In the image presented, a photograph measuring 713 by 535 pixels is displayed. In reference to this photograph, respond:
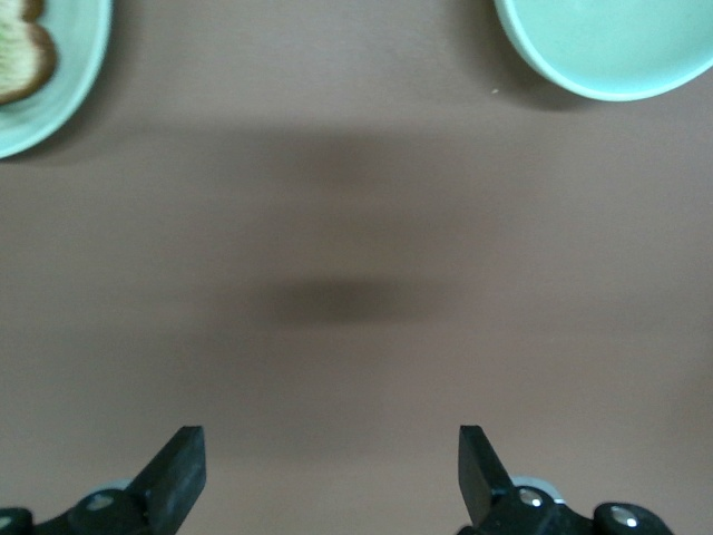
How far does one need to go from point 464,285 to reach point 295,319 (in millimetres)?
119

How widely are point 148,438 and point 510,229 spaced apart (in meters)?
0.312

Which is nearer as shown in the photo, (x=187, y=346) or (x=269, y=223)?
(x=269, y=223)

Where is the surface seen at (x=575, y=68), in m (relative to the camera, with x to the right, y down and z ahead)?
(0.114, -0.108, 0.226)

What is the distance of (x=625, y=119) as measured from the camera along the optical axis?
0.863 ft

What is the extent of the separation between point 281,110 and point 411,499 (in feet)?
1.088

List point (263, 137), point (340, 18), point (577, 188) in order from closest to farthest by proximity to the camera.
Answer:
point (340, 18) < point (263, 137) < point (577, 188)

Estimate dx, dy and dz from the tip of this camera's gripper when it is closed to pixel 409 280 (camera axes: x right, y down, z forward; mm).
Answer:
(44, -57, 131)

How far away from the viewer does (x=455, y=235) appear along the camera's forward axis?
0.285 meters

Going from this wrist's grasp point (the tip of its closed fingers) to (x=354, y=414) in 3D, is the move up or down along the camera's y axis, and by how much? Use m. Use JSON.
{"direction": "down", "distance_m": 0.048}

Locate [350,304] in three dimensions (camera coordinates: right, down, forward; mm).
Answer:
(-7, 22, 299)

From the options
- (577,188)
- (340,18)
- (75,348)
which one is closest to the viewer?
(340,18)

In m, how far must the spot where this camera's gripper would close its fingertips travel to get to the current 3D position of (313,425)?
0.185

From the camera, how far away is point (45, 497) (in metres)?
0.352

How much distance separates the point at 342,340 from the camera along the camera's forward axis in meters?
0.310

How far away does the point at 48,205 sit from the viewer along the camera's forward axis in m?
0.263

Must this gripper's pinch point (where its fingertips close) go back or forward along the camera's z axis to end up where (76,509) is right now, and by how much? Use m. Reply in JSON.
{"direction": "back", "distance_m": 0.062}

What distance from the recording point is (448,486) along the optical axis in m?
0.372

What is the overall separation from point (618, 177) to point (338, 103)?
186 mm

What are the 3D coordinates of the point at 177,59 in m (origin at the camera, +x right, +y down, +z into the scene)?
(-0.101, -0.118, 0.237)

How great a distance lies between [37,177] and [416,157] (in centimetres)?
22.9

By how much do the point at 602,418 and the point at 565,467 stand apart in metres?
0.057

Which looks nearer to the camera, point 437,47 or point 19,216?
point 437,47

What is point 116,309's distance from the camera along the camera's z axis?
0.291 metres

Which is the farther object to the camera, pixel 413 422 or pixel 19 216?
pixel 413 422

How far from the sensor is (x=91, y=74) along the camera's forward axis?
216mm

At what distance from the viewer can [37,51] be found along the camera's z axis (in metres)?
0.219
